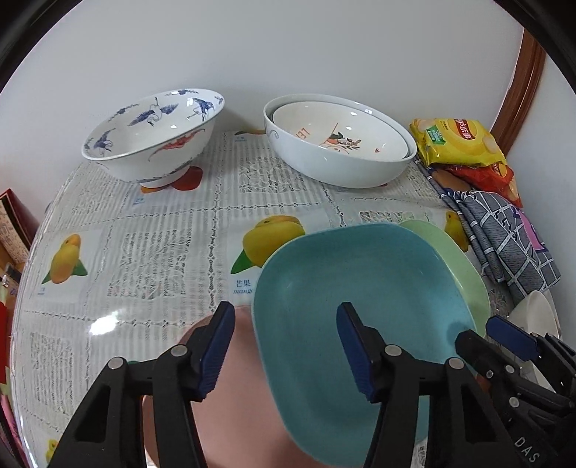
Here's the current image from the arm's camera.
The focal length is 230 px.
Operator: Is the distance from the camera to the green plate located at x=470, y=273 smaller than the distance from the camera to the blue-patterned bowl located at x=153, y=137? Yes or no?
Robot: yes
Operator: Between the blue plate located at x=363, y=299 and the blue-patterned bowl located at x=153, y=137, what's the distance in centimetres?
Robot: 33.2 cm
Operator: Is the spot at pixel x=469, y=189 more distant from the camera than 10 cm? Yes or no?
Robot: yes
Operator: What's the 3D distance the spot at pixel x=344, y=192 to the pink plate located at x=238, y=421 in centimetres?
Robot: 25.1 cm
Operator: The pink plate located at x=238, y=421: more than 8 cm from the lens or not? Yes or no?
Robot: yes
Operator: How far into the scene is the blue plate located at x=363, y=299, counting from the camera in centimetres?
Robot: 14.5 cm
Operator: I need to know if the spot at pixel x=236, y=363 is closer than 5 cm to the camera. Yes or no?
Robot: no
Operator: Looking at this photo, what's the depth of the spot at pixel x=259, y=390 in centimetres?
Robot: 12.4 cm
